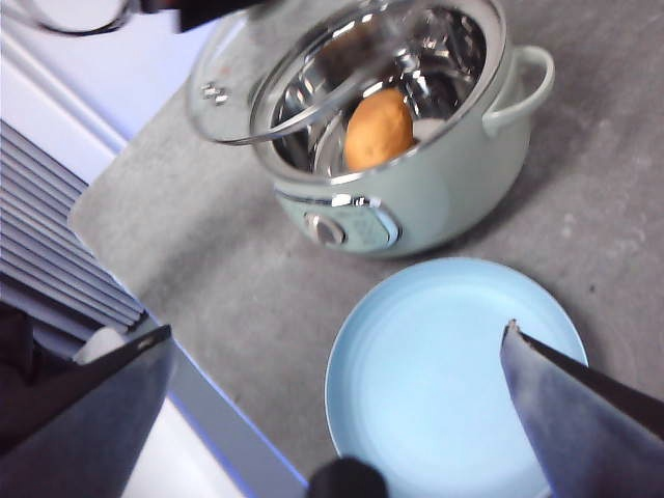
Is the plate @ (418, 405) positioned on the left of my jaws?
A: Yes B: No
B: No

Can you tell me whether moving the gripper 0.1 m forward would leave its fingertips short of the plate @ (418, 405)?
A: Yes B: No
A: Yes

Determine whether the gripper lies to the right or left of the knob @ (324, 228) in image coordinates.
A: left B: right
B: right

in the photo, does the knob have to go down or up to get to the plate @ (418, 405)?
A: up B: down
B: down

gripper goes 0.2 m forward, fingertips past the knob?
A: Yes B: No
B: No

